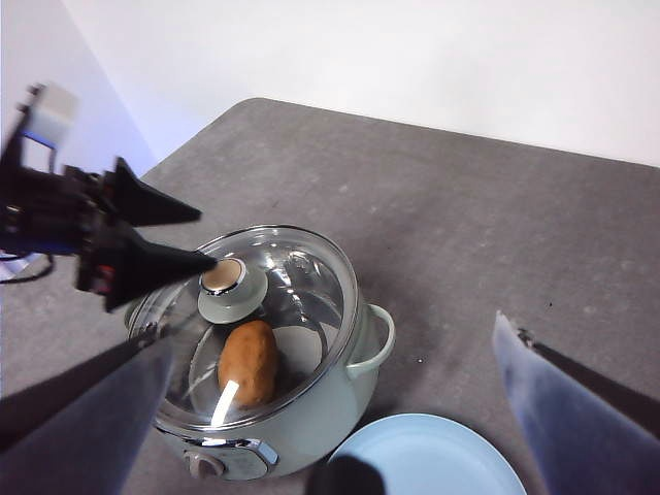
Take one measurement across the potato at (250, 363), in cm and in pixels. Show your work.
Real span ≈ 5.9 cm
Edges: (219, 361), (277, 366)
Span in the image = √((277 - 219)² + (366 - 361)²) = 58 px
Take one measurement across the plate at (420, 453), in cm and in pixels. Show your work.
Real span ≈ 15.9 cm
Edges: (333, 454), (500, 454)
Span in the image = 500 - 333 = 167 px
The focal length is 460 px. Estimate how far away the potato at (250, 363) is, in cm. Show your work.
Depth = focal length × real span / span in the image = 460 × 5.9 / 58 = 46.8 cm
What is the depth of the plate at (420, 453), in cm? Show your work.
Depth = focal length × real span / span in the image = 460 × 15.9 / 167 = 43.8 cm
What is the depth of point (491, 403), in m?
0.489
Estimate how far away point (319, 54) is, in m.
0.889
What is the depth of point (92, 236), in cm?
34.7
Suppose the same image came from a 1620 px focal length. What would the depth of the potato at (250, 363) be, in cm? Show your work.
Depth = focal length × real span / span in the image = 1620 × 5.9 / 58 = 164.8 cm
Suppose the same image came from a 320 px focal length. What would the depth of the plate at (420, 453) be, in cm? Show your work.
Depth = focal length × real span / span in the image = 320 × 15.9 / 167 = 30.5 cm
